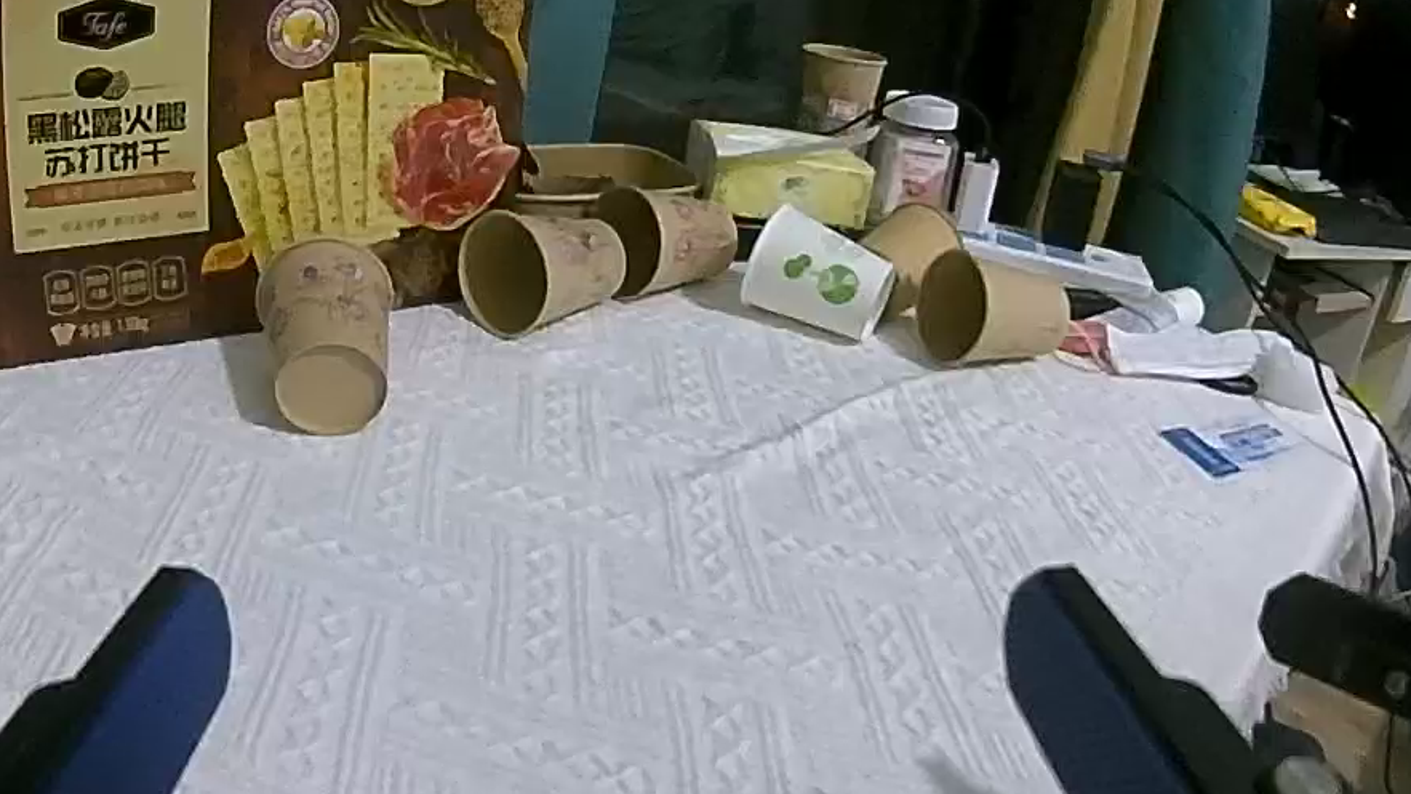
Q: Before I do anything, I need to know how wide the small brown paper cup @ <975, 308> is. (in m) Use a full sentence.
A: The real-world width of the small brown paper cup @ <975, 308> is close to 0.06 meters.
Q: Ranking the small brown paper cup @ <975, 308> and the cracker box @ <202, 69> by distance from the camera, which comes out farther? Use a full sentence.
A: Of the two, the small brown paper cup @ <975, 308> and the cracker box @ <202, 69>, the farther is the small brown paper cup.
